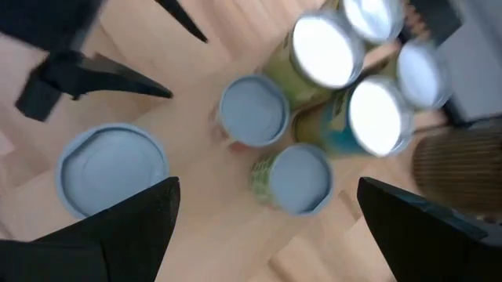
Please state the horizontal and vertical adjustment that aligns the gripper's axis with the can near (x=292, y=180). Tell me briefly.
Shift 27 mm right and 56 mm down.
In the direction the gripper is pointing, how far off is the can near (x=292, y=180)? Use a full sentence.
Projected onto the approach axis, the distance from the fingertips to the can near (x=292, y=180) comes to 105 mm.
